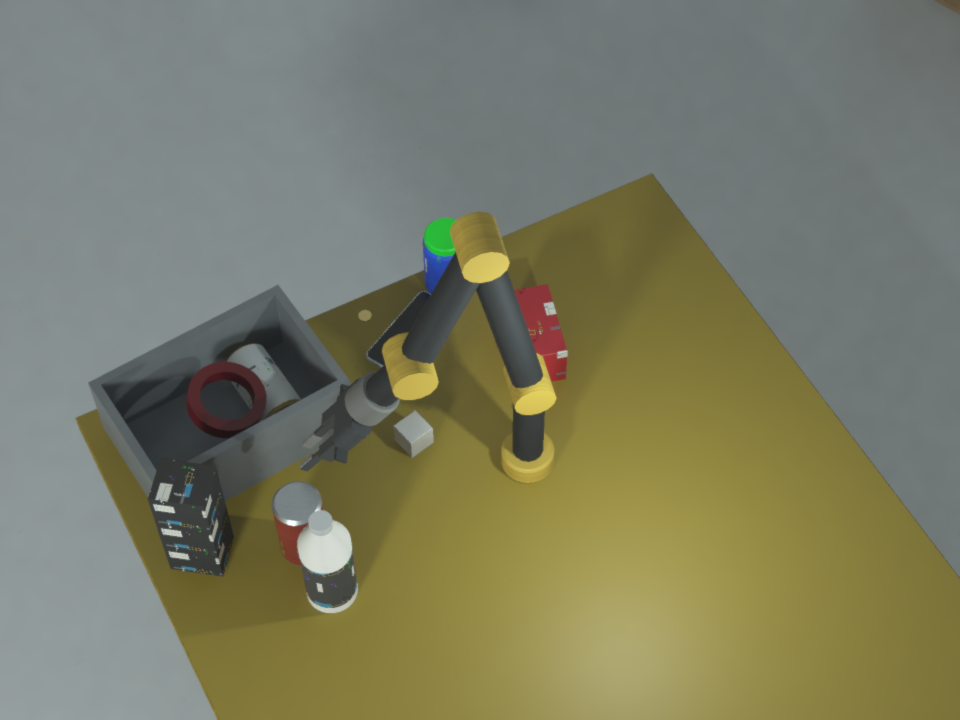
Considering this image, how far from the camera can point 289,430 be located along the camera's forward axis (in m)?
2.430

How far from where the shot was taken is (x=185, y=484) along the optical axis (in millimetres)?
2261

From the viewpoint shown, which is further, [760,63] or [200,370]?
[760,63]

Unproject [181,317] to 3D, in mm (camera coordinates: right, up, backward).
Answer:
(-599, 85, -3567)

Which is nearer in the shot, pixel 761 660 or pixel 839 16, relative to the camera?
pixel 761 660

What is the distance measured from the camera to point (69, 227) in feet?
12.133

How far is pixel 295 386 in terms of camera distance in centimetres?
256.9

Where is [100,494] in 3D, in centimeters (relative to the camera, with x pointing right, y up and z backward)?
(-71.3, -25.3, -334.0)

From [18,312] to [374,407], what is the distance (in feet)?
5.292

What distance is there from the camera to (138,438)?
2522mm

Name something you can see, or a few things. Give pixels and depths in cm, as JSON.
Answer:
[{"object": "box", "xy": [191, 517], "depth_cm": 227.1}]

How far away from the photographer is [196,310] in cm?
357.6

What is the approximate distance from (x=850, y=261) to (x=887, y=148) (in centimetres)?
32.3

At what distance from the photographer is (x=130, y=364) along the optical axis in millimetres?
2452

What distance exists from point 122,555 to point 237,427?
37.09 inches

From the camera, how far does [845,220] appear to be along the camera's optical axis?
145.31 inches

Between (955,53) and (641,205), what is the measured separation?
151.1 centimetres

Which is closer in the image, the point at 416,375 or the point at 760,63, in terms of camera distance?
the point at 416,375
